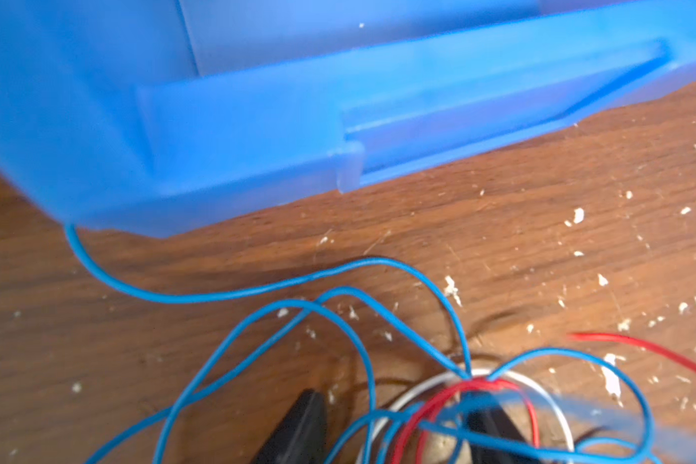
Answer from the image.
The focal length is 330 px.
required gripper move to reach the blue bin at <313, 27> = left 2.6cm, up 8.8cm and forward 6.2cm
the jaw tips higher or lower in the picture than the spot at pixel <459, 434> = higher
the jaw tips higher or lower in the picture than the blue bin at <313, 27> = lower
